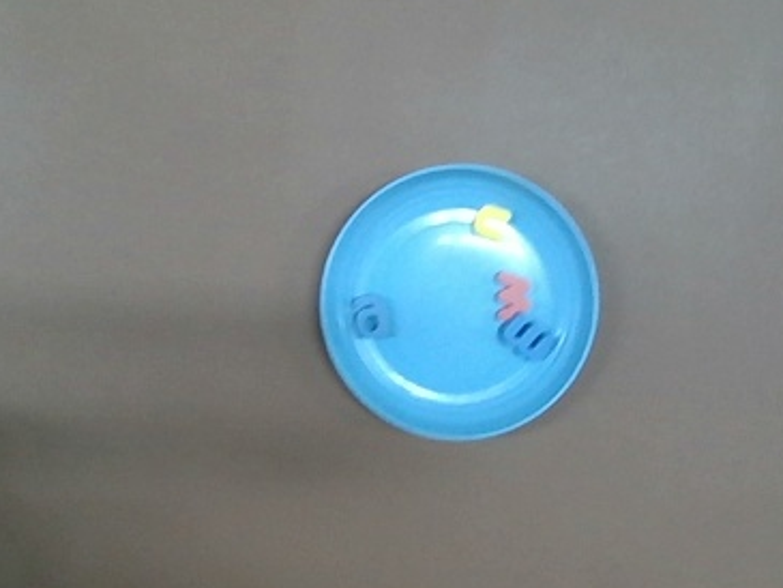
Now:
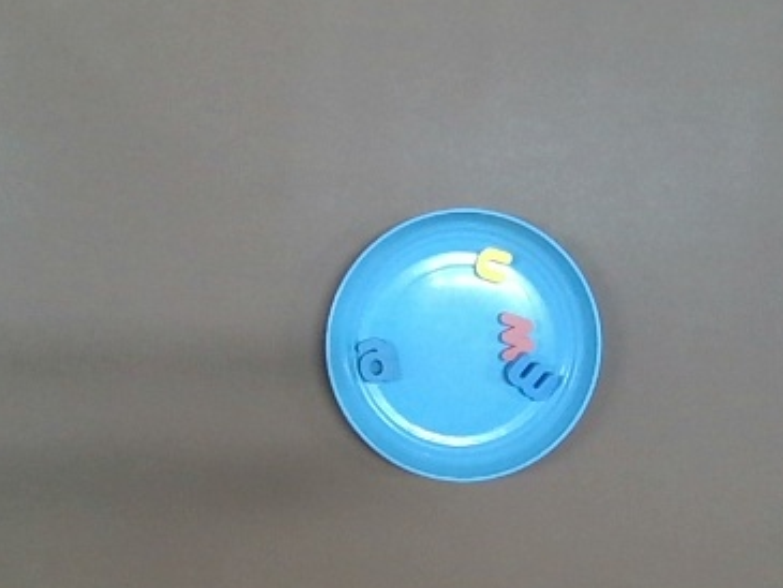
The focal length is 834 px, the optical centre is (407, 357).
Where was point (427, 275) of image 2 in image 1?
[425, 232]
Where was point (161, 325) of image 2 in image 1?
[159, 275]
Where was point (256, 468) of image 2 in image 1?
[250, 421]
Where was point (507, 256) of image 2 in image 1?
[506, 214]
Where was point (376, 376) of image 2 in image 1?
[371, 332]
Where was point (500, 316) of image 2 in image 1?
[498, 275]
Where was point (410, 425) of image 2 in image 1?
[405, 382]
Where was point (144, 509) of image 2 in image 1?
[140, 459]
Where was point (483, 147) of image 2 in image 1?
[485, 102]
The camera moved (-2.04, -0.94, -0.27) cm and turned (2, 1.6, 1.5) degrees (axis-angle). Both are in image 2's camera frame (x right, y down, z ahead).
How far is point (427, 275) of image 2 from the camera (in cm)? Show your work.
In image 1: (425, 232)
Lens distortion: small
With the camera's turn undone = (425, 232) rotated by (-2, -1.6, -1.5) degrees = (399, 262)
Parallax in x = 399 − 427 = -28 px
Pixels from centre = 399 − 407 = -8 px
Depth = (focal length × move right − pixels from centre × move ahead) / parallax = (834 × (-2.04) − (-8) × (-0.27)) / (-28) = (-1701.36 − 2.16) / (-28) = -1703.52 / (-28) = 60.8 cm
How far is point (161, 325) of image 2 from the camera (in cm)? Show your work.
In image 1: (159, 275)
Lens distortion: small
With the camera's turn undone = (159, 275) rotated by (-2, -1.6, -1.5) degrees = (132, 311)
Parallax in x = 132 − 161 = -29 px
Pixels from centre = 132 − 407 = -275 px
Depth = (focal length × move right − pixels from centre × move ahead) / parallax = (834 × (-2.04) − (-275) × (-0.27)) / (-29) = (-1701.36 − 74.25) / (-29) = -1775.61 / (-29) = 61.2 cm
